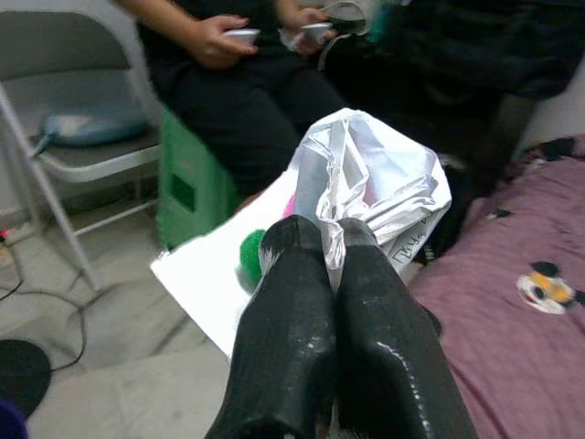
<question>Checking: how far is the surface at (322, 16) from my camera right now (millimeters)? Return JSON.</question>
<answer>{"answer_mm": 884}</answer>
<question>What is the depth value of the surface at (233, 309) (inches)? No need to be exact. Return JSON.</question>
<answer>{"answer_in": 4}</answer>
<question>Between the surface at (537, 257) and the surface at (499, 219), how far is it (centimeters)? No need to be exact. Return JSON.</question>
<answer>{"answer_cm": 13}</answer>
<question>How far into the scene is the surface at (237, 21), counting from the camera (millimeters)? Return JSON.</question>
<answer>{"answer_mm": 753}</answer>
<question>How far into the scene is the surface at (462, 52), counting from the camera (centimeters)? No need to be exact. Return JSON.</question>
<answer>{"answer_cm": 90}</answer>
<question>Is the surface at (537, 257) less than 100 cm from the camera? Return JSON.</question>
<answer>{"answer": true}</answer>
